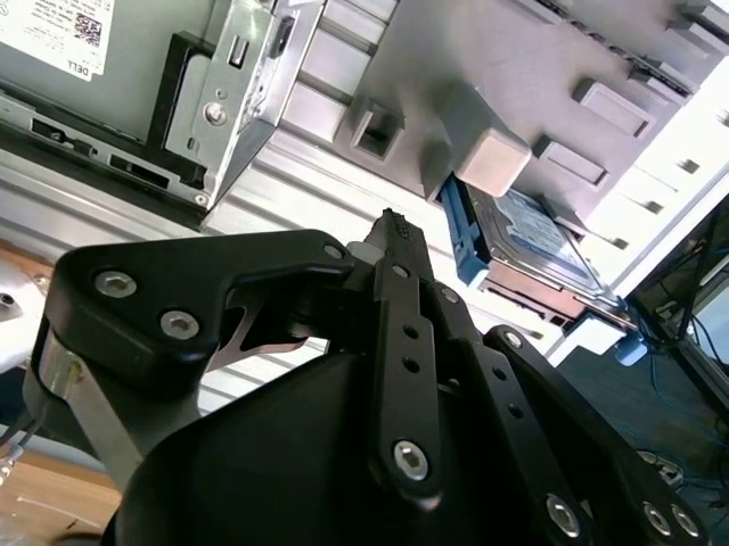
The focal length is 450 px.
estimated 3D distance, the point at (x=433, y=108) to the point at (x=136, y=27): 21 centimetres.
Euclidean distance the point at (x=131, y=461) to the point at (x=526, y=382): 9 centimetres.
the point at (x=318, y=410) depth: 8 centimetres.
